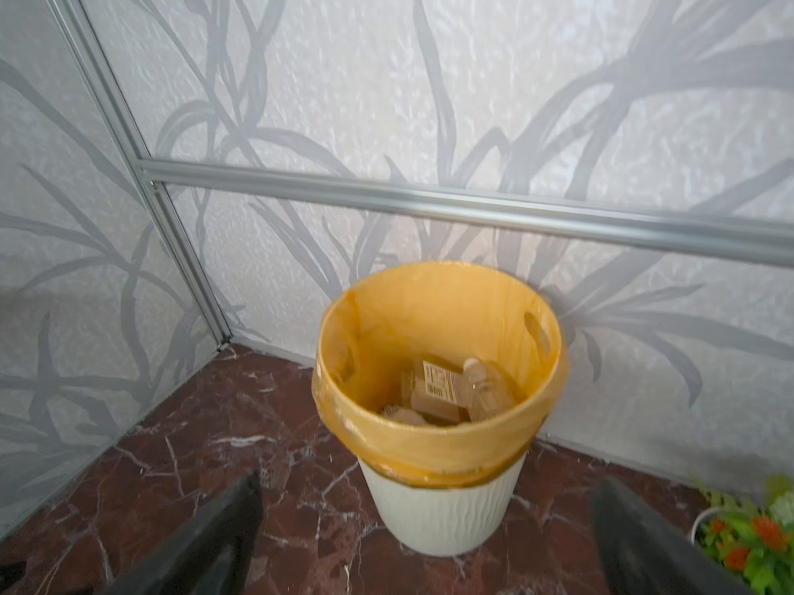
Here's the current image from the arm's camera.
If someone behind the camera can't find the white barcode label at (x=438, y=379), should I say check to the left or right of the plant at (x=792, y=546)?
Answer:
Left
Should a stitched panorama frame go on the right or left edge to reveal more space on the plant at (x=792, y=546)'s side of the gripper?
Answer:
Right
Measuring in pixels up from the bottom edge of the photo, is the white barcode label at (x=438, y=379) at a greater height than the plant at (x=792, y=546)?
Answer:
Yes
